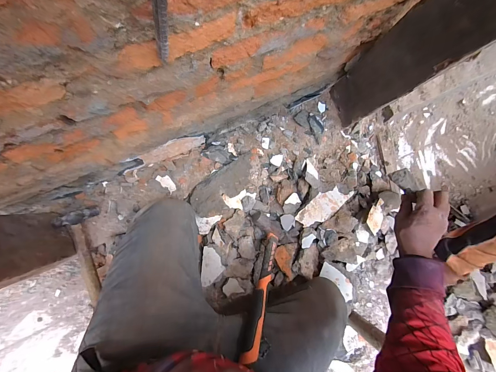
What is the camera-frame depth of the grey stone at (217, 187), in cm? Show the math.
Edge pixels: (190, 204), (254, 155)
Physical span across the view ≈ 21.3 cm
Apparent span = √((254 - 190)² + (204 - 155)²) = 81 px
Focal length ≈ 260 px
Distance from the camera = focal length · physical span / apparent span = 260 · 21.3 / 81 = 68.4 cm
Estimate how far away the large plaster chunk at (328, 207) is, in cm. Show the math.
Edge pixels: (295, 218), (354, 191)
Physical span across the view ≈ 17.9 cm
Apparent span = √((354 - 295)² + (218 - 191)²) = 65 px
Distance from the camera = focal length · physical span / apparent span = 260 · 17.9 / 65 = 71.6 cm
